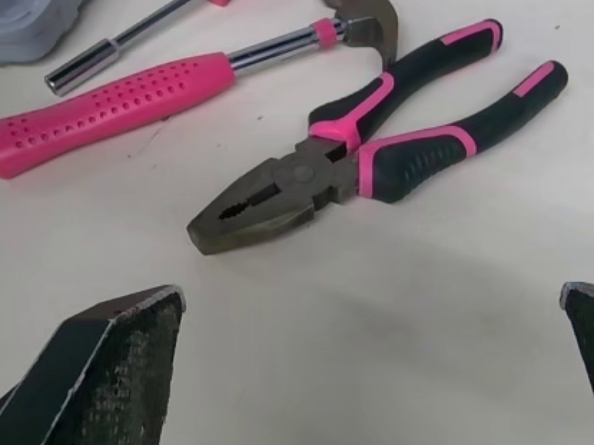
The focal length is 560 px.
| the spot at column 50, row 55 minus the spot at column 248, row 251 depth (cm) | 7 |
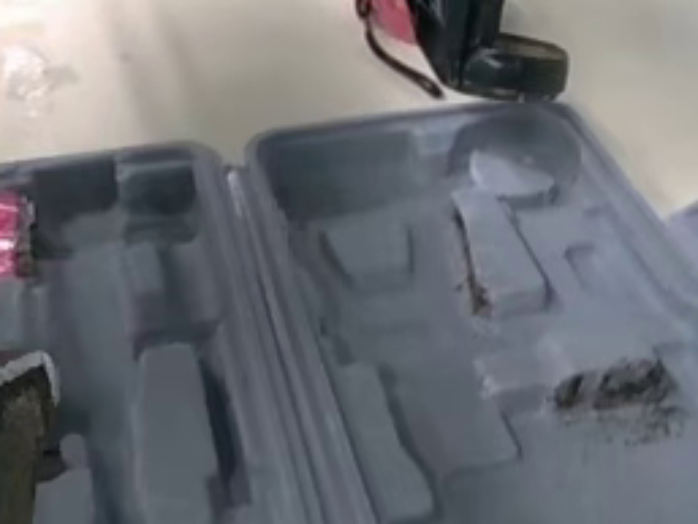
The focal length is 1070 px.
| the spot at column 408, row 158 minus the spot at column 419, row 373 depth (cm) | 8 |
